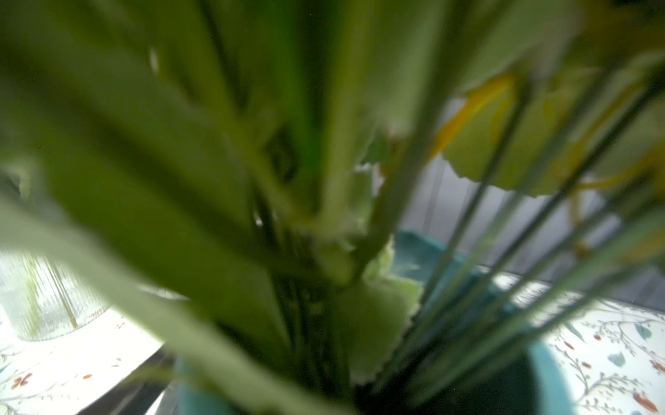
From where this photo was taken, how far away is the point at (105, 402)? Depth: 2.3 in.
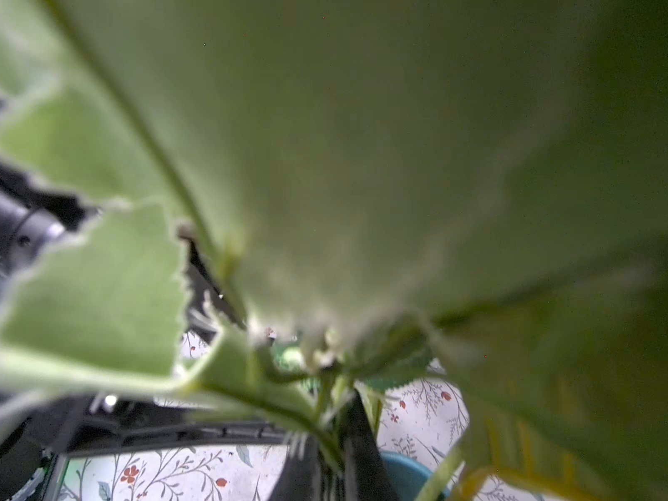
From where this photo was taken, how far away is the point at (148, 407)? Depth: 4.1 in.
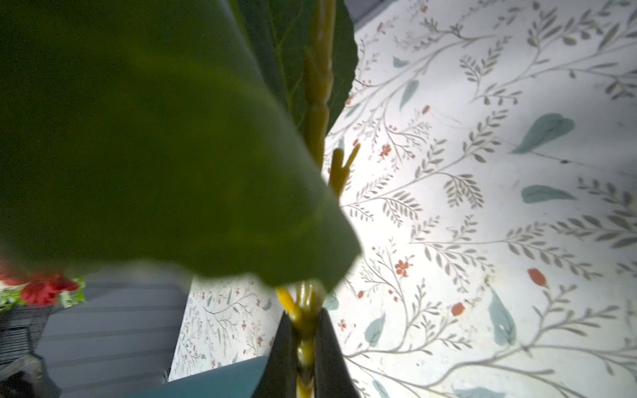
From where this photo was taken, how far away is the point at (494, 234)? Depth: 6.1 in.
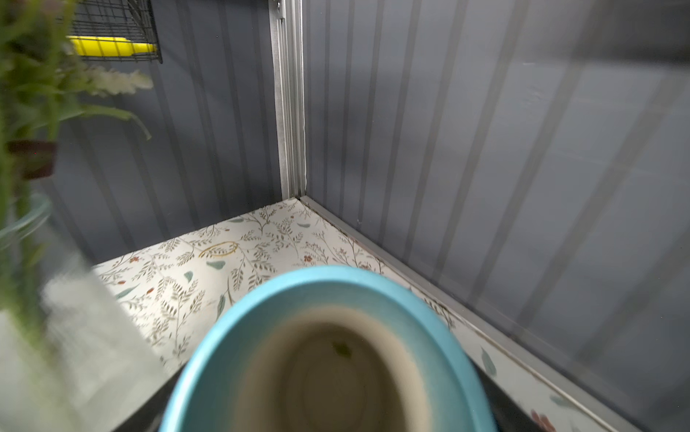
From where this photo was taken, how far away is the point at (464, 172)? Depth: 12.4 in.
